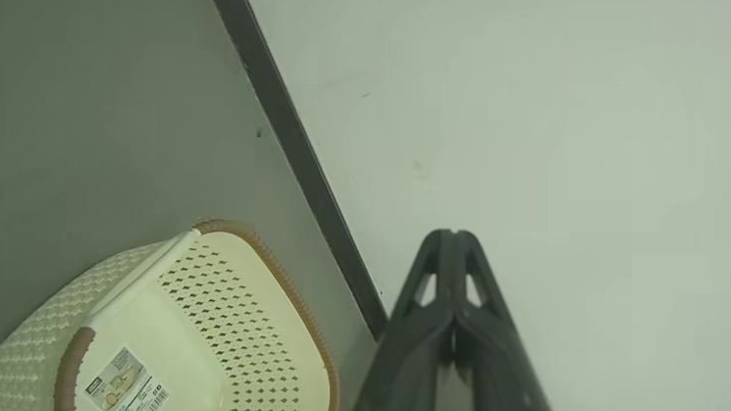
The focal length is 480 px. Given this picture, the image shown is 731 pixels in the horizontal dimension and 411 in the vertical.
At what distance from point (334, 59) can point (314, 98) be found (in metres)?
0.066

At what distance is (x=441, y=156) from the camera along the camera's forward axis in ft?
2.289

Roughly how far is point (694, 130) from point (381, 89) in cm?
41.9

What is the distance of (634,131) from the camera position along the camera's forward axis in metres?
0.586

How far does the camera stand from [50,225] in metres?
0.507

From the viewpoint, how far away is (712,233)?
593 millimetres

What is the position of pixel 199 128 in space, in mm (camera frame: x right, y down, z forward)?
(-223, -104, 707)

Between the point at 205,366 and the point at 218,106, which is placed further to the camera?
the point at 218,106

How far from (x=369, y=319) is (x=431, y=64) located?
1.488 feet

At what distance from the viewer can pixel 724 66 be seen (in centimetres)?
51.4

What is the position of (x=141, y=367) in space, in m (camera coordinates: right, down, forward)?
(-0.239, 0.176, 0.548)

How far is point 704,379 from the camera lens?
2.242 feet

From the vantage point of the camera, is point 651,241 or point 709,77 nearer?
point 709,77

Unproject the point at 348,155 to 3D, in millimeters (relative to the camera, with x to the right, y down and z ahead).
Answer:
(-23, -75, 751)

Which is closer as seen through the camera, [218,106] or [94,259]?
[94,259]

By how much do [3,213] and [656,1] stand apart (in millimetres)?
707

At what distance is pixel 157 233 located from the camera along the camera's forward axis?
23.79 inches

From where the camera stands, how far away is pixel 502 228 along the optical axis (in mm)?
708

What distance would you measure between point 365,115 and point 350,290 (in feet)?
1.017

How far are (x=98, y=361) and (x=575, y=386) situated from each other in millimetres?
702

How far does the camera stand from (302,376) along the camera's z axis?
0.560m
